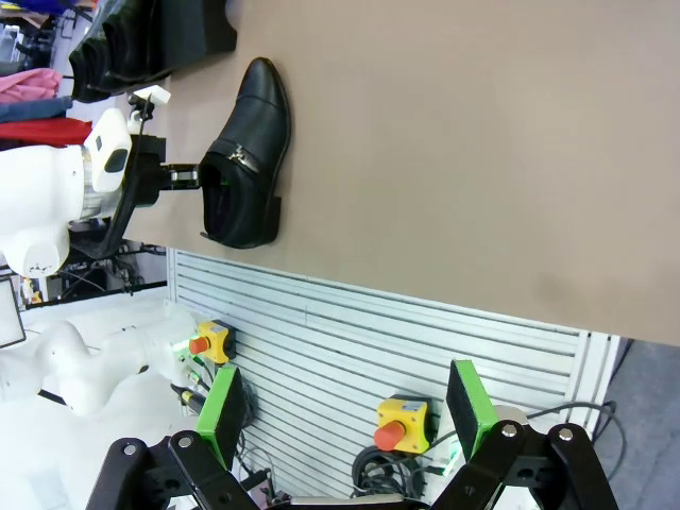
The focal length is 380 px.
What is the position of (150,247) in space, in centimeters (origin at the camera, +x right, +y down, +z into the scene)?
(-144.1, -10.4, 265.3)

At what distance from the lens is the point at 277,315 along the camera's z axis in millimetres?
773

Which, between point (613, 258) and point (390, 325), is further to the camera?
point (390, 325)

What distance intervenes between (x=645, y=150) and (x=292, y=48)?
466 mm

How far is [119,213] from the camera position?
1.261 feet

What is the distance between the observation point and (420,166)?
0.414 meters

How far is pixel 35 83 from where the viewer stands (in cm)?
137.1

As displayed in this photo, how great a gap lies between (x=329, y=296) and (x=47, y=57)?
7.548 meters

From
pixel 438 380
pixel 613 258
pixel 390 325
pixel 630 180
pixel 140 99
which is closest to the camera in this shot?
pixel 630 180

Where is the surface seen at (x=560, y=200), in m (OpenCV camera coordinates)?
(0.213, -0.059, 0.333)

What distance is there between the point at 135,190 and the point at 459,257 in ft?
1.206

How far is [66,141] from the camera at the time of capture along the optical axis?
152.9cm

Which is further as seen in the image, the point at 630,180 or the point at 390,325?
the point at 390,325

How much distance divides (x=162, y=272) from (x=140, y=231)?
6.988 ft

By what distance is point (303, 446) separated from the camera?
78.9 centimetres

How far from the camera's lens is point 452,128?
0.387 metres

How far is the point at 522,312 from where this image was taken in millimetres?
370

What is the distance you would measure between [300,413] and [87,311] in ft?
2.563

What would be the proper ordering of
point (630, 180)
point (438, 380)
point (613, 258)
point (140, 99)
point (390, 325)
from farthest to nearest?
point (390, 325), point (438, 380), point (140, 99), point (613, 258), point (630, 180)

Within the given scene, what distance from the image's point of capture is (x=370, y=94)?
1.432 ft

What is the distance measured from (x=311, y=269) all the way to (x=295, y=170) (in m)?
0.138

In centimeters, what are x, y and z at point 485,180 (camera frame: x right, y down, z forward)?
(14.8, -8.4, 37.5)

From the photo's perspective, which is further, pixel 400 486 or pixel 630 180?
pixel 400 486
